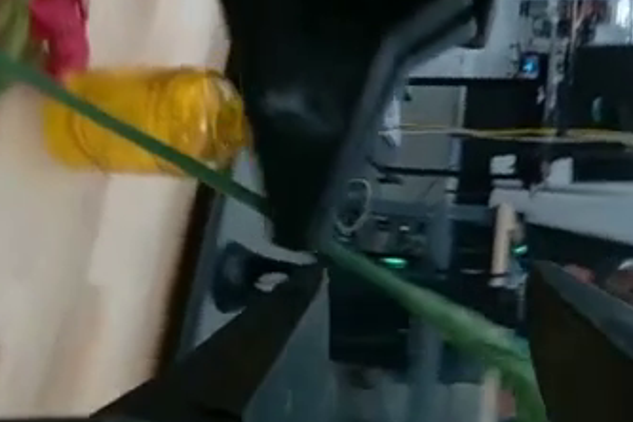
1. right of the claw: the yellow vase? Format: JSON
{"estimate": false}
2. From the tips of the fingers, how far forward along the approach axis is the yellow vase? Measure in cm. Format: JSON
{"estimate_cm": 23.9}
